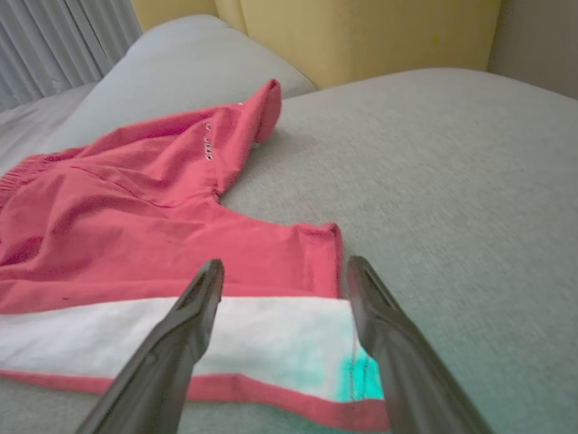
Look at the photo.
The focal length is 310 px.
<question>Check if the spot at x=353, y=51 is closer to camera than the spot at x=109, y=245. Answer yes or no.</question>
<answer>no</answer>
<question>Check if the spot at x=161, y=120 is closer to camera than the spot at x=335, y=425. Answer yes or no.</question>
<answer>no</answer>
<question>Check if the spot at x=503, y=264 is closer to camera than the spot at x=242, y=186. Answer yes or no.</question>
<answer>yes</answer>
<question>What's the straight distance from the spot at x=242, y=186 over to the spot at x=109, y=245?</question>
<answer>Around 102 millimeters.</answer>
<question>Estimate the camera's range to the spot at x=432, y=89.</question>
<answer>358 millimeters from the camera.</answer>
